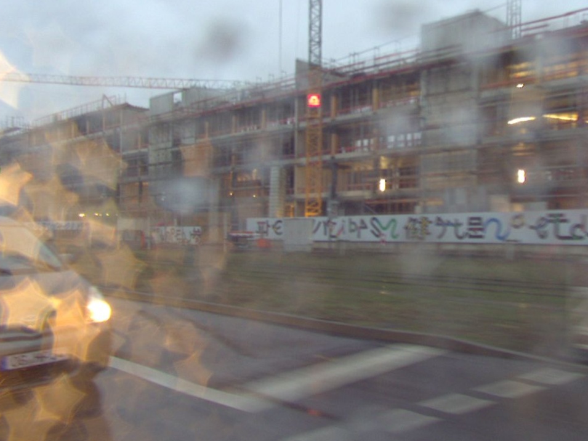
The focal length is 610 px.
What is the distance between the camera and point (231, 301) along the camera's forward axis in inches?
436

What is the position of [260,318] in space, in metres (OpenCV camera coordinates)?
(-0.50, 1.48, 9.62)

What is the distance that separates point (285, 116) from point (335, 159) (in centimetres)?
1542

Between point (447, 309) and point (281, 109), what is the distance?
6192cm

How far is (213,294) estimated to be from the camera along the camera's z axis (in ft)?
41.4

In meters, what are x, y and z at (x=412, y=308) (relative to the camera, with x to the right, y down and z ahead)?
(1.90, 1.36, 9.67)

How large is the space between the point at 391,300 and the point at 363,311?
203 cm

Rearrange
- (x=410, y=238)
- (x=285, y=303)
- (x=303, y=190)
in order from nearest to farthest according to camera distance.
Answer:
(x=285, y=303) → (x=410, y=238) → (x=303, y=190)

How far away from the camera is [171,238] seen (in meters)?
74.9

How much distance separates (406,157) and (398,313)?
47634 mm

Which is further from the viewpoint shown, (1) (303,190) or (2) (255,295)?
(1) (303,190)

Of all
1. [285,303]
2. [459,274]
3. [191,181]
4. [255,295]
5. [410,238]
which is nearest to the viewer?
[285,303]

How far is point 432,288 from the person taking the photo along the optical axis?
49.6 ft

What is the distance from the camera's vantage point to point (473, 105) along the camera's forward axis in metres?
50.0

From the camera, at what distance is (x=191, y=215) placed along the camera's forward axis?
261ft

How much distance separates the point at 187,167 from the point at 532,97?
4656cm

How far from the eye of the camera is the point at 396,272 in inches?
861

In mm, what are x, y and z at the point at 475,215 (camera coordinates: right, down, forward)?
(12403, -317, 41188)

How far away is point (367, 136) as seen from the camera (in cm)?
5574

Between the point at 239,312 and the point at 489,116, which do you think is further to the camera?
the point at 489,116

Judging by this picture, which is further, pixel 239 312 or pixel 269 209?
pixel 269 209

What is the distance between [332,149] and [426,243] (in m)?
19.9

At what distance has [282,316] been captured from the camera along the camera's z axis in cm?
924
